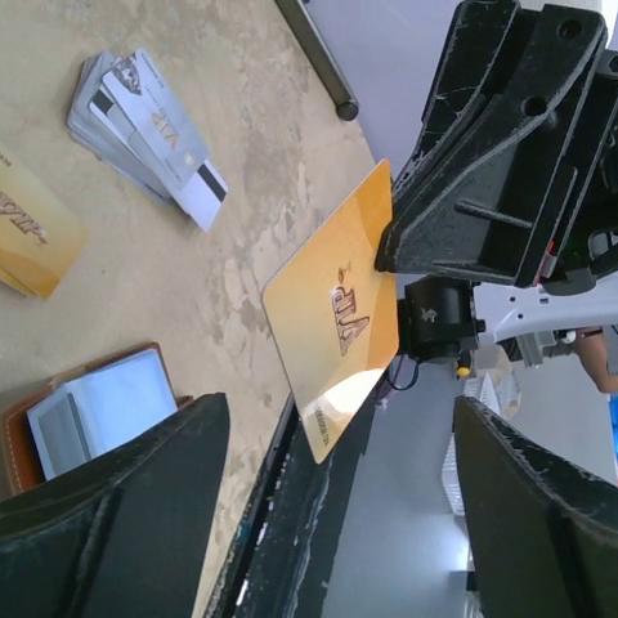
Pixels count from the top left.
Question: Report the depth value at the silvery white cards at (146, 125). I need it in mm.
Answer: Around 373 mm.

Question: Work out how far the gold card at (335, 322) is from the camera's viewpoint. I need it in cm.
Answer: Depth: 14.7 cm.

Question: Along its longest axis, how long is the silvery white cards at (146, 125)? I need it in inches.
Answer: close to 4.6 in

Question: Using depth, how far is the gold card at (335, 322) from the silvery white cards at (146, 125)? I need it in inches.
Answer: Just about 11.7 in.

